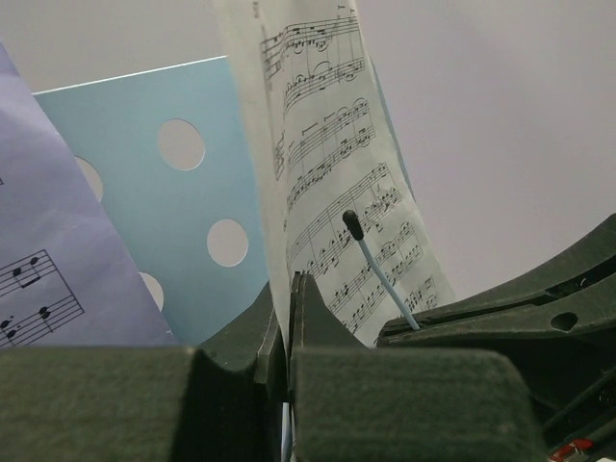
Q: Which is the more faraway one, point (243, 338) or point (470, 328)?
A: point (470, 328)
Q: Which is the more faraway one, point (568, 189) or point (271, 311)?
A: point (568, 189)
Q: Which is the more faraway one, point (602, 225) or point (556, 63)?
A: point (556, 63)
